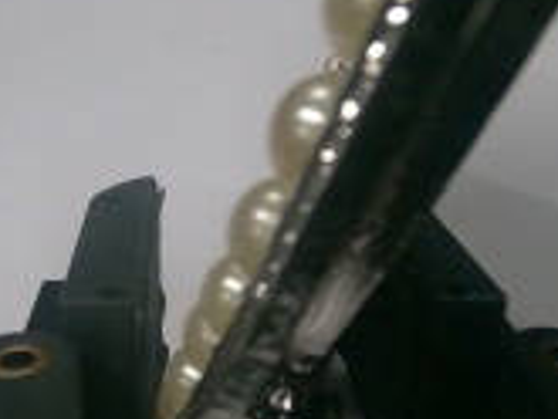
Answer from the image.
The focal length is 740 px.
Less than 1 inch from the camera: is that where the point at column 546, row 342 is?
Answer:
nope
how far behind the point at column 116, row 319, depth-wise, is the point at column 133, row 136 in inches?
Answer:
about 5.9 inches
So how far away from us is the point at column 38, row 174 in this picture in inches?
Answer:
about 8.4 inches
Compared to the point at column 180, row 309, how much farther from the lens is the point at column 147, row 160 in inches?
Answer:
about 1.5 inches
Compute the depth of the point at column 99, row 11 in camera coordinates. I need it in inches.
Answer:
about 10.9 inches
